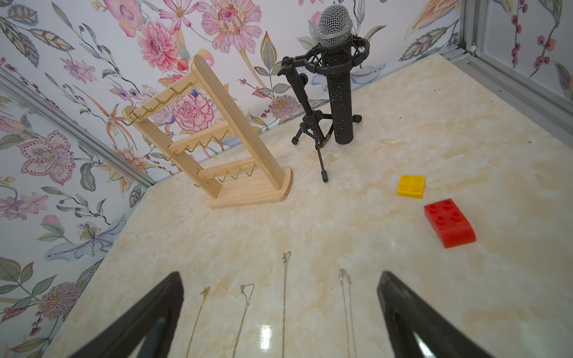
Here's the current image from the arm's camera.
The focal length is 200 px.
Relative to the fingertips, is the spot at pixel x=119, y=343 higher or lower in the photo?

The spot at pixel x=119, y=343 is lower in the photo.

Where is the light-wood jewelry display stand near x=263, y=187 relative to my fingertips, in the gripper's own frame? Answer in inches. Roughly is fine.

Move the gripper 2 inches to the left, 6 inches down and 14 inches forward.

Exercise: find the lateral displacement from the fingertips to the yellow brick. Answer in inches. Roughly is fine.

About 8 inches to the right, I think.

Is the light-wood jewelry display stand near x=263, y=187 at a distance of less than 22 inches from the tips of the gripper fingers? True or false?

true

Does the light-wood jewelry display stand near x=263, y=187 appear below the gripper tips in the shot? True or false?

False.

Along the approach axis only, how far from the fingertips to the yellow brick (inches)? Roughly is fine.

I'd say 8 inches.

